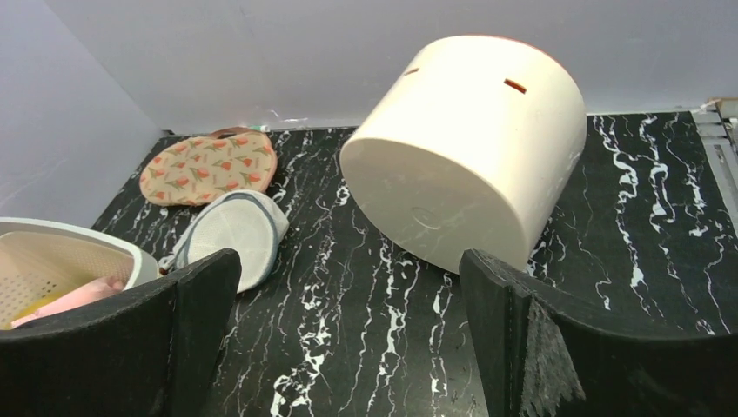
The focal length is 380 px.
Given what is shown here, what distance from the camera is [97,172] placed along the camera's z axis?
843 millimetres

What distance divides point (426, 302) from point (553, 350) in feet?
1.420

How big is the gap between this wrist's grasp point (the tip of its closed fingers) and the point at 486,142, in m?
0.218

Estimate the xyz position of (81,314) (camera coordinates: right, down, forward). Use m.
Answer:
(-0.060, 0.021, 0.078)

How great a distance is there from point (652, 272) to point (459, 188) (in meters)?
0.297

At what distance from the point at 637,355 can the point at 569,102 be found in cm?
37.4

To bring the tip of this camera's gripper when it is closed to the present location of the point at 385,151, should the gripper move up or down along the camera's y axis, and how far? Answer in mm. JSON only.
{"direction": "up", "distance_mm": 75}

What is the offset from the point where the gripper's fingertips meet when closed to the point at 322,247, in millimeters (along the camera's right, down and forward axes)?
(-67, 38, 453)

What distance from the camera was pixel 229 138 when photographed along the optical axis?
2.509 ft

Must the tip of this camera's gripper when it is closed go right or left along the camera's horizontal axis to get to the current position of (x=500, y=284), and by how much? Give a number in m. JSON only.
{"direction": "right", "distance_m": 0.045}

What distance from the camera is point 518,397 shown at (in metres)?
0.096

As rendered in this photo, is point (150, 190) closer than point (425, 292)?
No

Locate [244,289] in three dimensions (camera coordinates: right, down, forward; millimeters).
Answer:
(-188, 116, 566)

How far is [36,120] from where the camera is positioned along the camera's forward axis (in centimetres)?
73.0

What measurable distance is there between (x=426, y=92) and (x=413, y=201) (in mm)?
111

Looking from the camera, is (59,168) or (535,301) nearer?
(535,301)

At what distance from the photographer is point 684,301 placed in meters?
0.419

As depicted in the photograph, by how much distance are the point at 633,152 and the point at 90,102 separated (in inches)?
41.39

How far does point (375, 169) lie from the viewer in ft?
1.309

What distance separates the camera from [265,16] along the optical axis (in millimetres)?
654

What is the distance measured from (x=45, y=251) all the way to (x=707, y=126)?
1.001 meters

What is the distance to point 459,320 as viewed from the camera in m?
0.473

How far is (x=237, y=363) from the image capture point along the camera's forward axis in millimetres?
517

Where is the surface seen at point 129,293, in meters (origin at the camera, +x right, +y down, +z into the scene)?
(-0.059, 0.020, 0.091)

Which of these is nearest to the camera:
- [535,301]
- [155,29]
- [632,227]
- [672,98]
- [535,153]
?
[535,301]

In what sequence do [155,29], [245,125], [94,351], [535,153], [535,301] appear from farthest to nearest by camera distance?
[245,125], [155,29], [535,153], [535,301], [94,351]

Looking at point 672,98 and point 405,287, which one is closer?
point 405,287
